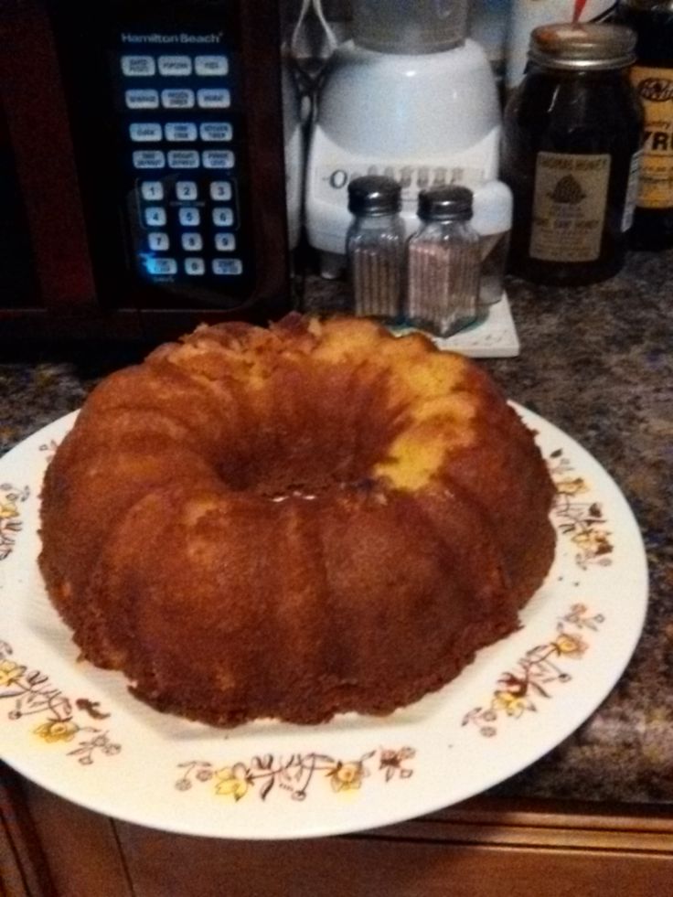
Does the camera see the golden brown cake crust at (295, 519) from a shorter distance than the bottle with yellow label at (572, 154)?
yes

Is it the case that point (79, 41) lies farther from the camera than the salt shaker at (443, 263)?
no

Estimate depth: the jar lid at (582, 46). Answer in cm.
Looks like 99.8 centimetres.

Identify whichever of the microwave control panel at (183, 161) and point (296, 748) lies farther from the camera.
The farther one is the microwave control panel at (183, 161).

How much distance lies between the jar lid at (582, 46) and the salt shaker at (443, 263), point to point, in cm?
Roughly 17.0 centimetres.

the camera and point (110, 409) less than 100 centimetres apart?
yes

